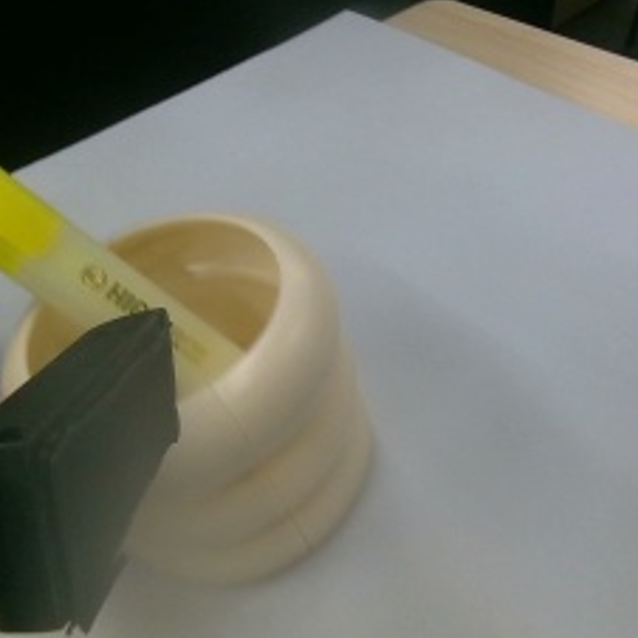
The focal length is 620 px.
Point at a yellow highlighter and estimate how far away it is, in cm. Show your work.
Pixel: (40, 249)
Endpoints: (40, 297), (86, 236)
Size in the image = sqrt((86 - 40)^2 + (297 - 236)^2) = 76 px
Real size: about 2.3 cm
Distance = focal length * real size / size in the image = 620 * 2.3 / 76 = 18.8 cm
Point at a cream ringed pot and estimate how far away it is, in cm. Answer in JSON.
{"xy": [227, 413], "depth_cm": 15.9}
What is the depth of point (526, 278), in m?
0.298
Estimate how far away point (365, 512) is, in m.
0.232
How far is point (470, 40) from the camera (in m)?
0.523
